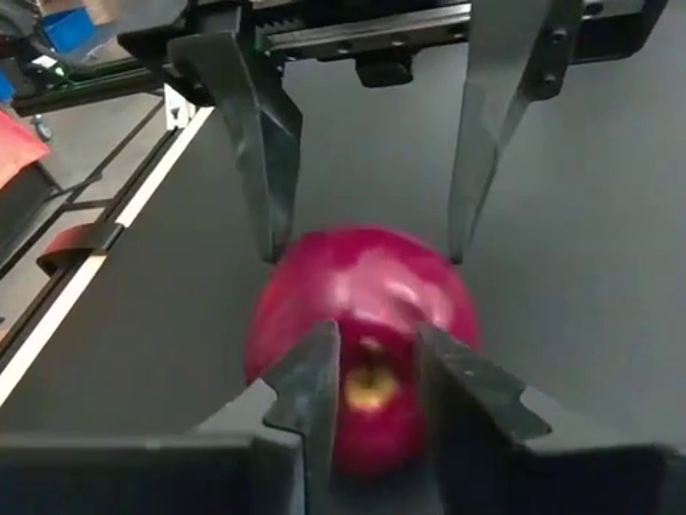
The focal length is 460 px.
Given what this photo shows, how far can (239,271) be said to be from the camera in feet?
0.820

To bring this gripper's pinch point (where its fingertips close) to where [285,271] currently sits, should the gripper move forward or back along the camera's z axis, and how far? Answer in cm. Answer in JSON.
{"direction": "forward", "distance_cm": 2.6}

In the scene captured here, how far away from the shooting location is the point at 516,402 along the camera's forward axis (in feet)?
0.226

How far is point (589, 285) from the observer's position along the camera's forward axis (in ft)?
0.622

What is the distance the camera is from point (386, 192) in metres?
0.269

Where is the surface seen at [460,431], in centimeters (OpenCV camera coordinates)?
(1.9, 2.9, 7.7)

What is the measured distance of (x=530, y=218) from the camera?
226mm

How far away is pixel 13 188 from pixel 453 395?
278.6 centimetres

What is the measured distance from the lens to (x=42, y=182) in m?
2.483

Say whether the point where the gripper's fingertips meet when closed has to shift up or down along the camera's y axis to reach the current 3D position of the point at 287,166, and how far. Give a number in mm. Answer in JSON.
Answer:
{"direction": "up", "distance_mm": 53}

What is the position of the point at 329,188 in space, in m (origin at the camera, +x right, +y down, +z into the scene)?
(-0.008, -0.043, 0.288)

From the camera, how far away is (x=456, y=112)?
317 mm

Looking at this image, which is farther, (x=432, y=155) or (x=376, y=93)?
(x=376, y=93)

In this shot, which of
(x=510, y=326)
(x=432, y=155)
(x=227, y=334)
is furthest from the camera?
(x=432, y=155)

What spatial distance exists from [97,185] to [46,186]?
26.6 cm

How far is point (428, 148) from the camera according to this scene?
0.293 m

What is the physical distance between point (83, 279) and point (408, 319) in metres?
0.234

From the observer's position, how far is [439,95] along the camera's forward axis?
1.119 ft

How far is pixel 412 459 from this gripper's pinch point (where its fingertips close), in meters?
0.068

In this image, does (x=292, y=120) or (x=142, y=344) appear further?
(x=142, y=344)

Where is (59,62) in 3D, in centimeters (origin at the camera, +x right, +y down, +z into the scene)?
(-34.2, -23.5, 55.2)

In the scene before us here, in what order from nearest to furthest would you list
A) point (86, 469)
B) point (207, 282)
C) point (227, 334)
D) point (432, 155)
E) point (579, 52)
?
point (86, 469)
point (579, 52)
point (227, 334)
point (207, 282)
point (432, 155)

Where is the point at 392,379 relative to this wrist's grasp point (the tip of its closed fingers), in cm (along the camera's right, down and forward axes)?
(0.4, 1.3, 1.5)

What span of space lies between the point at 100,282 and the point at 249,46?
7.10 inches

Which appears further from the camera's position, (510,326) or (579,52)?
(510,326)

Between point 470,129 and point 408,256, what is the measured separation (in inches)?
1.69

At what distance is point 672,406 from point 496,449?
0.397 feet
